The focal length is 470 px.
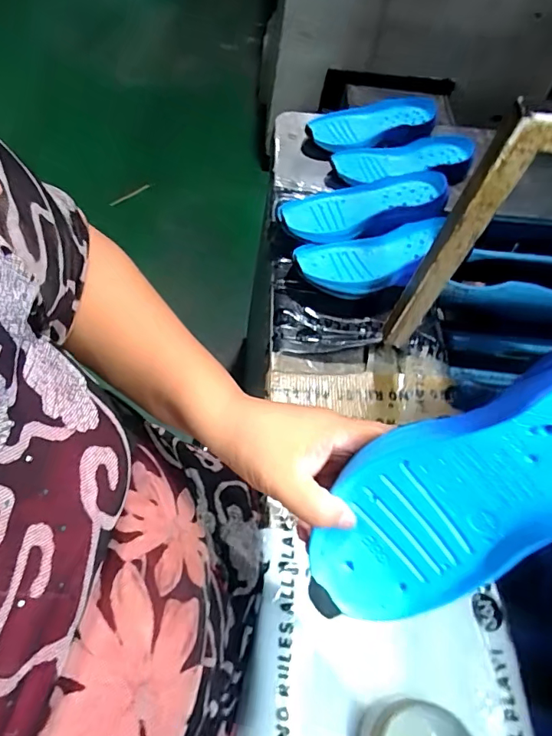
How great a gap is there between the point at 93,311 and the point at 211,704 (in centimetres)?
33.8

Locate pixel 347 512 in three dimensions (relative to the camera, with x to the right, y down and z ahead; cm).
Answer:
(4.2, 9.1, 29.3)

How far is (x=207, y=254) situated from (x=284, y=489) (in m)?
2.07

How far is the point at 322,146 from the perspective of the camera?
2.775 ft

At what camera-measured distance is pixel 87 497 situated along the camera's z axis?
0.22 meters

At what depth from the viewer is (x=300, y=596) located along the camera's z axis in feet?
1.52

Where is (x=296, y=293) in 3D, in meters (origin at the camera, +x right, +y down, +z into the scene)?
(0.022, -0.102, 0.667)

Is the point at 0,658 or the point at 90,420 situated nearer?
the point at 0,658

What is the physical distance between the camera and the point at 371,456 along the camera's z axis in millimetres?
287

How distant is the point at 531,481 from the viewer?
0.811 feet

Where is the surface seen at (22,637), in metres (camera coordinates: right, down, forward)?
(-0.108, 0.115, 0.185)

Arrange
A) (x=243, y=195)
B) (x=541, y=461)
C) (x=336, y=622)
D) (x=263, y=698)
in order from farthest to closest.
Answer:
(x=243, y=195) → (x=336, y=622) → (x=263, y=698) → (x=541, y=461)

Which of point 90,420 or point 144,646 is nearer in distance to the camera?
point 90,420

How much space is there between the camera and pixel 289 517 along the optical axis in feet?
1.65

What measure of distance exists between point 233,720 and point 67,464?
0.38 meters

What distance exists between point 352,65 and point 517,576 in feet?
5.38

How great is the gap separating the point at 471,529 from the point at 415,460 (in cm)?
4.9

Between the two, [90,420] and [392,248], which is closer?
[90,420]

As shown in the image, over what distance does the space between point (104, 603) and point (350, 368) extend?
0.43m

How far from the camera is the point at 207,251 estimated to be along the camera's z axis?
7.307 feet

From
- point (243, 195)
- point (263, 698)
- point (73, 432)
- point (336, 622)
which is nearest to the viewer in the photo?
point (73, 432)

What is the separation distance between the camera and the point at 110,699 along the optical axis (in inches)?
9.74

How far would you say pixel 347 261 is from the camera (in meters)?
0.67
